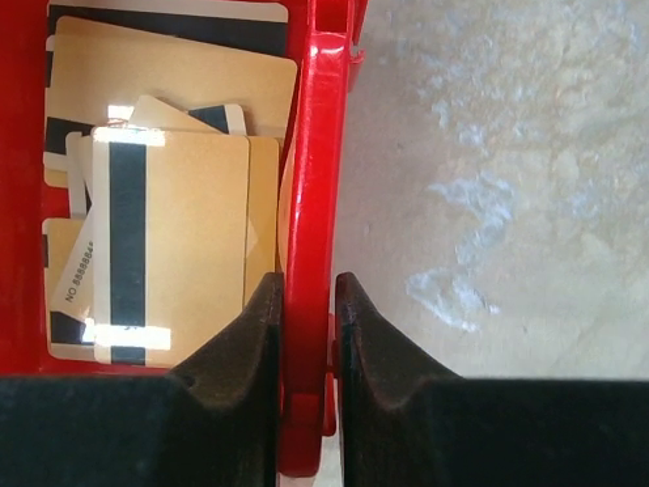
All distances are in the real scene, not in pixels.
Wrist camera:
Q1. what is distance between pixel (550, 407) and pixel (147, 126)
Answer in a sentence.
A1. The distance is about 17.1 cm.

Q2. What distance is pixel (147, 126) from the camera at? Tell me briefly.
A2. 17.7 cm, roughly.

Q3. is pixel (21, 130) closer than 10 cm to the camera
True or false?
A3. false

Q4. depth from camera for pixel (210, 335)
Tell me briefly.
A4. Depth: 18.9 cm.

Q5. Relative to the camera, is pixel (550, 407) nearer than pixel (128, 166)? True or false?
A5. true

